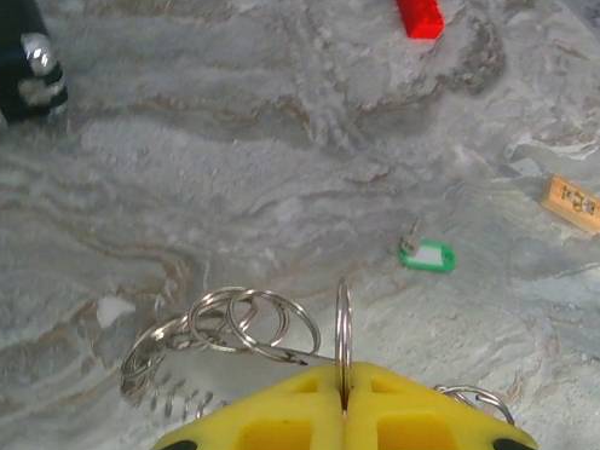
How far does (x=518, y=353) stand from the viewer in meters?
0.355

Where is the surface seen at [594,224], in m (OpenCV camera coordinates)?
(0.263, 0.000, 0.404)

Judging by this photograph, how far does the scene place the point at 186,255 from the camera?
321mm

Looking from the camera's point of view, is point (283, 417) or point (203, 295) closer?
point (283, 417)

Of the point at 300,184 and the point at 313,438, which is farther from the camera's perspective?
the point at 300,184

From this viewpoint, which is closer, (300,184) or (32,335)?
(32,335)

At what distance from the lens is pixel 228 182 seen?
0.347 meters

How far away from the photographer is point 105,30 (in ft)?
1.199

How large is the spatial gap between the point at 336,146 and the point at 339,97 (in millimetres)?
49

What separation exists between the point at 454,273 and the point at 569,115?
0.778 feet

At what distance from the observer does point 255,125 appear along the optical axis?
0.369 meters

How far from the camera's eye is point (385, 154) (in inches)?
15.33

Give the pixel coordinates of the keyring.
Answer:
(234, 327)

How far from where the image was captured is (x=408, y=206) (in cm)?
37.7

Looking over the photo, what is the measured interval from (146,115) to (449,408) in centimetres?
32.7

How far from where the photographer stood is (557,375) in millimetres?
357

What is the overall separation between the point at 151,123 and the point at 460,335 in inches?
10.81

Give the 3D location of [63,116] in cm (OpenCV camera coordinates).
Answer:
(-16.2, -7.4, 33.4)
